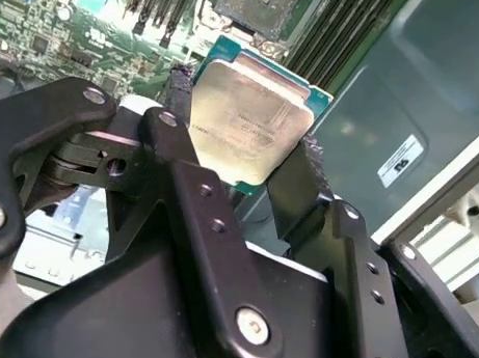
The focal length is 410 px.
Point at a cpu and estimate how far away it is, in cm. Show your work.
Pixel: (251, 120)
Opposite edges: (192, 87), (293, 147)
Size in the image = √((293 − 192)² + (147 − 87)²) = 117 px
Actual size ≈ 4.2 cm
Depth = focal length × actual size ÷ size in the image = 410 × 4.2 ÷ 117 = 14.7 cm
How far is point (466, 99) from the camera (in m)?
0.203
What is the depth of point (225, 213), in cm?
8.4
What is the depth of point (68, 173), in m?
0.100
